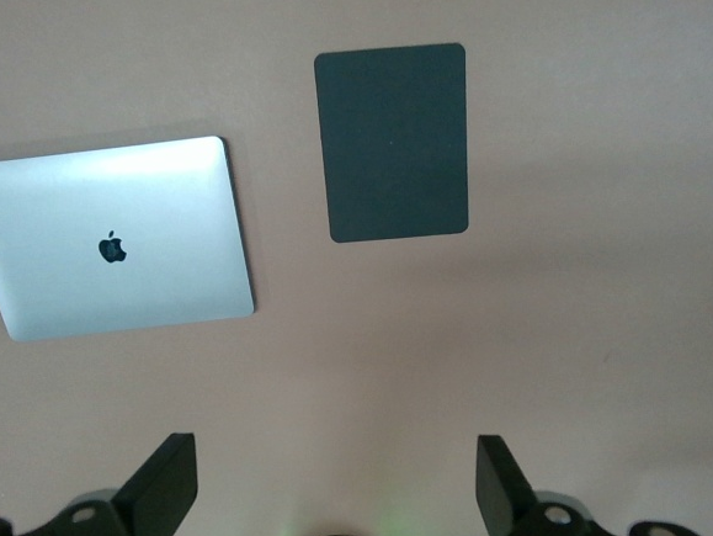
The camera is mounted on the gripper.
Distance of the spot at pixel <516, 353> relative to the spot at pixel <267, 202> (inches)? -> That's roughly 14.5 inches.
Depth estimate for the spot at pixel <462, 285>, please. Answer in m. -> Close to 0.591 meters.
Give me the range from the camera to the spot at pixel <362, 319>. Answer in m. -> The camera is 0.601 meters from the spot at pixel <362, 319>.
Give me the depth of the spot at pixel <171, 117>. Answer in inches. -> Around 21.0 inches.
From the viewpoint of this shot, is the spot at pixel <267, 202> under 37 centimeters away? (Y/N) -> N
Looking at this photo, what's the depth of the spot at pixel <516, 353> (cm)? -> The camera is 61.7 centimeters from the spot at pixel <516, 353>.
